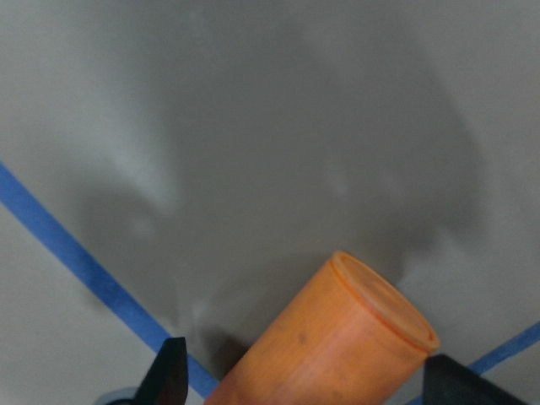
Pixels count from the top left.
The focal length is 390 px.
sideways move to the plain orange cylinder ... right 1.1 cm
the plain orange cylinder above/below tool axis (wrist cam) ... up 2.2 cm
